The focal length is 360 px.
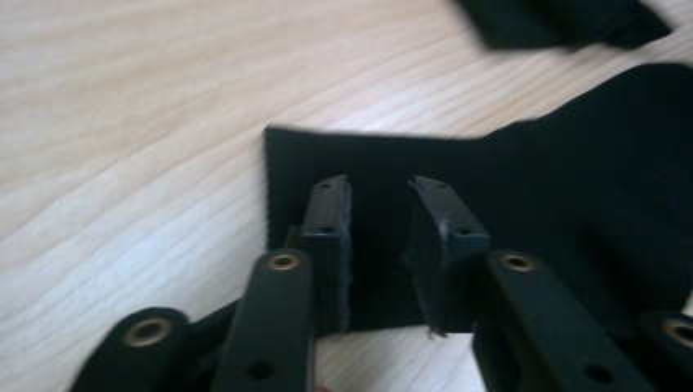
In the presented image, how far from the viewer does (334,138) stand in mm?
137

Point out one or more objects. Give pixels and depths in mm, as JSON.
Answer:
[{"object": "sock", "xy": [523, 213], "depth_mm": 138}]

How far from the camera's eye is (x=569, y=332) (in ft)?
0.170

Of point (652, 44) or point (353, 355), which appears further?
point (652, 44)

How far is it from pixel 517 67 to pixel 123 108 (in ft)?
0.599

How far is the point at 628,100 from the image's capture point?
177 millimetres

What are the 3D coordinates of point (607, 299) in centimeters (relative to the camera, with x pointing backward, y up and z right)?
(-12.1, -3.6, 9.0)

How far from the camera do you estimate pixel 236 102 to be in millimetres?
145

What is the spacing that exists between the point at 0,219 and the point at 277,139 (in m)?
0.091

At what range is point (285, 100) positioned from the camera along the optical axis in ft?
0.490

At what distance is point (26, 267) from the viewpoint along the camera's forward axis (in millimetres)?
107

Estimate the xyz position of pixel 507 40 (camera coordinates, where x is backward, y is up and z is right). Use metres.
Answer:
(-0.180, 0.080, 0.082)

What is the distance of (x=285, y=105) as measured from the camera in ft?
0.486

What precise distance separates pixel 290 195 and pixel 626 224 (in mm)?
136

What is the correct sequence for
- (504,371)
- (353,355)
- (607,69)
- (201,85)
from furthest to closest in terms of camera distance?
(607,69)
(201,85)
(353,355)
(504,371)

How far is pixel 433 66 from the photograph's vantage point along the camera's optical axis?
0.172 metres

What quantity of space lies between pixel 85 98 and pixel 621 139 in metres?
0.232

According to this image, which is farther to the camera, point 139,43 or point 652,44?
point 652,44
